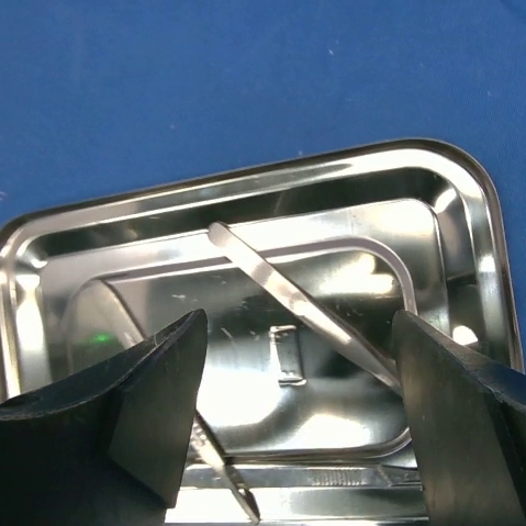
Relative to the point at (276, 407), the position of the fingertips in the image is higher.
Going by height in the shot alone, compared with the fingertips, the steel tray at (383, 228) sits higher.
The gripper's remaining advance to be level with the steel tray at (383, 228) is 0.05 metres.
